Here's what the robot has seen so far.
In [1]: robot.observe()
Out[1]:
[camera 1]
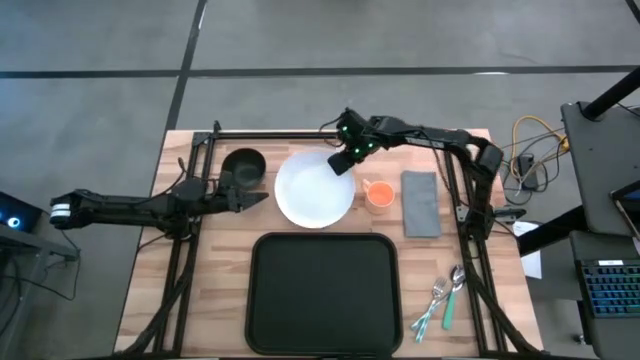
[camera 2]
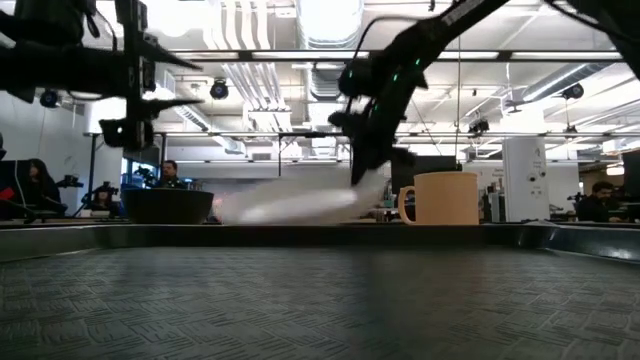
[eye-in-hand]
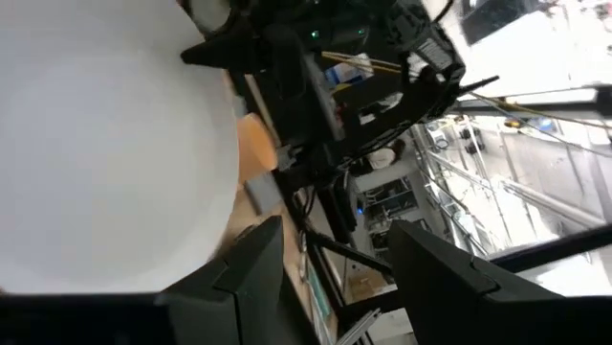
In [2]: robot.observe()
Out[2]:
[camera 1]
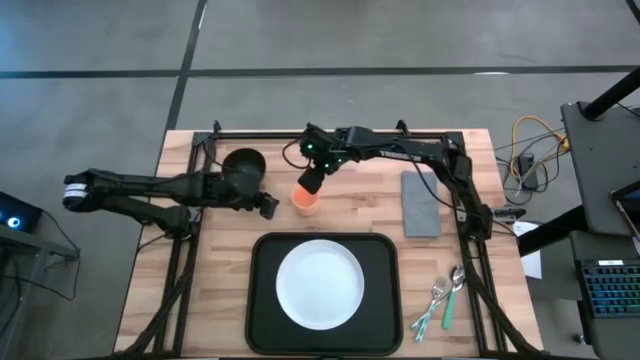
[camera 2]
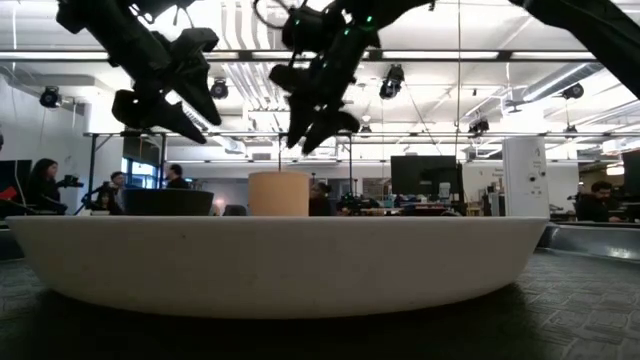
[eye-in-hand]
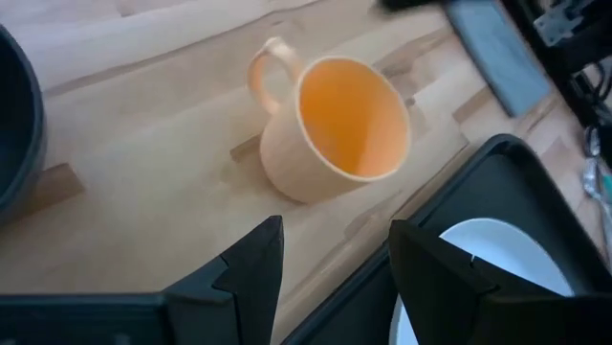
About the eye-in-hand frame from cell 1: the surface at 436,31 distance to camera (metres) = 0.4
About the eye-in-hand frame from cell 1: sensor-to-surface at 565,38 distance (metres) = 3.1
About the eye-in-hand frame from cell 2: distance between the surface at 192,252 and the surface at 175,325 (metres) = 0.2
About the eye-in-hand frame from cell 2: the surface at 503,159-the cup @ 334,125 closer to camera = cup @ 334,125
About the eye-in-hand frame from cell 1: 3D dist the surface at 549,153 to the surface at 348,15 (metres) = 4.7
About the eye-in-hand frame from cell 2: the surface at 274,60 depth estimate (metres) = 0.3
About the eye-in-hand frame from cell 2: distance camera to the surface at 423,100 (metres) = 0.4
